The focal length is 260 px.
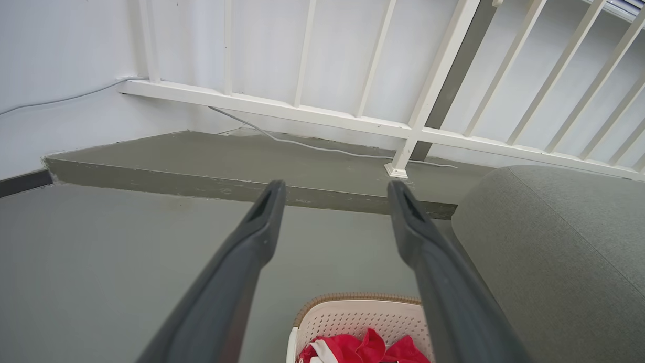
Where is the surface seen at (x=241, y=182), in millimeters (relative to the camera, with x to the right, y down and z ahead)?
(-225, 2, 719)

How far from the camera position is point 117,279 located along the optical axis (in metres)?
0.506

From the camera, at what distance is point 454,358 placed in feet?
0.175

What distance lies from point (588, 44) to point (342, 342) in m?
1.202

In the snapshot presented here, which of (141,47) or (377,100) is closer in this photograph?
(141,47)

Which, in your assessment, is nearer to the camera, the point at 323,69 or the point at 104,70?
the point at 104,70

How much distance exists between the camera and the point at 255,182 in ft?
2.376

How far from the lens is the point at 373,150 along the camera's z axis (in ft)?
3.458

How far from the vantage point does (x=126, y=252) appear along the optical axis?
1.827 feet

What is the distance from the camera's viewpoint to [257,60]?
883 millimetres

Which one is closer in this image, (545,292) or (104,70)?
(545,292)

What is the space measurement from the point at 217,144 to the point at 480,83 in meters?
0.993

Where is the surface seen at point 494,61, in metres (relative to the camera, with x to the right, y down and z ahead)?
(0.634, -0.443, 0.906)

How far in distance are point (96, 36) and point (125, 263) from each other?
51.7cm

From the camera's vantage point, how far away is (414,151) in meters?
1.070

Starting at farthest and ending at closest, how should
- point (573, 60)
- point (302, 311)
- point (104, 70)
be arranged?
1. point (573, 60)
2. point (104, 70)
3. point (302, 311)

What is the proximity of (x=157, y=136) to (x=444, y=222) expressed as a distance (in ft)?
3.239

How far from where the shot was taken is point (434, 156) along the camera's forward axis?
1.127 m

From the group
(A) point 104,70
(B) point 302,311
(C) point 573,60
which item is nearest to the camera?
(B) point 302,311

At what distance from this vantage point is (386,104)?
3.367 ft

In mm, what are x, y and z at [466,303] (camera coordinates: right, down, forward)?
(33, 28, 58)

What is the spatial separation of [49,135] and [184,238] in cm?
41.9

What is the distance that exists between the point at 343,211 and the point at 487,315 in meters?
0.758
